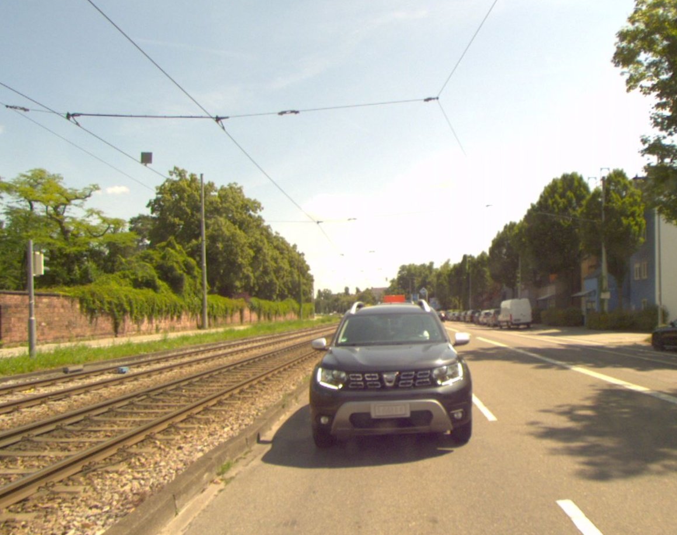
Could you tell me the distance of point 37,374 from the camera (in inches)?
533

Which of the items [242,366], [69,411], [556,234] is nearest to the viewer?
[69,411]

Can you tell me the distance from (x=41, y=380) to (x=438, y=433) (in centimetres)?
1147

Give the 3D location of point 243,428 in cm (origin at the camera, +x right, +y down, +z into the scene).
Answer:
(-133, 235, 778)

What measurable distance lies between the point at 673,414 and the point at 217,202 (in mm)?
54357

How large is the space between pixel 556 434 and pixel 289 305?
75541mm

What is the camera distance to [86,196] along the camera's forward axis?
51078 millimetres

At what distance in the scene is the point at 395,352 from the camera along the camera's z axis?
7.30 metres

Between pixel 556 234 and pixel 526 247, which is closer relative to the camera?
pixel 556 234

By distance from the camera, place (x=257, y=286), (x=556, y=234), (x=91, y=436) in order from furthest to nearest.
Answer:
(x=257, y=286), (x=556, y=234), (x=91, y=436)

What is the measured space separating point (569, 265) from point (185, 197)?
127ft

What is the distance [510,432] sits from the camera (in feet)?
21.7

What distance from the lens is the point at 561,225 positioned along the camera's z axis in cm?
4339

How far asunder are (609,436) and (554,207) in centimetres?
4214

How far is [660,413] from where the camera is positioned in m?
7.17

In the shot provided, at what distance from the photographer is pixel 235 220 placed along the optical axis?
69623 millimetres

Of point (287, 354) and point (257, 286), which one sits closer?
point (287, 354)

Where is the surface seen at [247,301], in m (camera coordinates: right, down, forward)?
(-8.84, 3.69, 55.87)

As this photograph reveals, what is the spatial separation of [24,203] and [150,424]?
52677mm

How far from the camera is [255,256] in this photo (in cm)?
6048

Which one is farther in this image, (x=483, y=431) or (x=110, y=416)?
(x=110, y=416)

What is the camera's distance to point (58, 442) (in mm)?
7383

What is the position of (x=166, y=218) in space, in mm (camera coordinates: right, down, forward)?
(-19132, -5313, 65091)
